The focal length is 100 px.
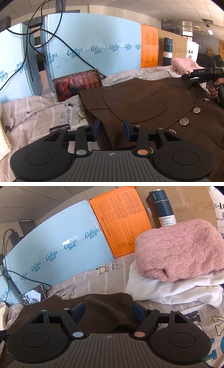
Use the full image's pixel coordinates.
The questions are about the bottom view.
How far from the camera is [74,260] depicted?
1.256 feet

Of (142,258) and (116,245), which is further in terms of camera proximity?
(116,245)

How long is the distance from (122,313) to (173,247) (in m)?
0.15

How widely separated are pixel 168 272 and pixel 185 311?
0.07m

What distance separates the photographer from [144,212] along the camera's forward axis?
0.34 metres

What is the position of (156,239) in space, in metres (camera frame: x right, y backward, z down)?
(0.095, -0.182, -0.079)

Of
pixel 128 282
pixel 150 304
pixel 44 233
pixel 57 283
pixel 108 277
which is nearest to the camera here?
pixel 150 304

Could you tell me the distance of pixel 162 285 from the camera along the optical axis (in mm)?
162

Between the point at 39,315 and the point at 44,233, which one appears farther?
the point at 44,233

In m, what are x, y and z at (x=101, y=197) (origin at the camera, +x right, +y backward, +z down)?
(-0.029, -0.333, -0.337)

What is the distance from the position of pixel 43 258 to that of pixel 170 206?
518mm

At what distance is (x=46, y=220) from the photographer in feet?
0.98

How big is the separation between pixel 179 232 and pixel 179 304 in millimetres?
144

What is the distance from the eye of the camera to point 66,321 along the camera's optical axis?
7.1 cm

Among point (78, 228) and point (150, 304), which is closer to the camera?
point (150, 304)

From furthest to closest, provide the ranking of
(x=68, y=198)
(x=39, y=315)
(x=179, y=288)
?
(x=68, y=198), (x=179, y=288), (x=39, y=315)

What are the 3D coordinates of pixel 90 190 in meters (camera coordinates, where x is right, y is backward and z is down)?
(-0.663, -2.868, -3.355)

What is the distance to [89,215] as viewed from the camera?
12.89 inches

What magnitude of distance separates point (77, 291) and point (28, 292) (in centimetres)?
30.3

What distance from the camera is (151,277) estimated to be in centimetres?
17.3

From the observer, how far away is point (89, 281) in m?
0.28

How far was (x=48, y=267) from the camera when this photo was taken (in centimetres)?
37.0

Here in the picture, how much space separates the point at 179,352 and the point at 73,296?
0.28m
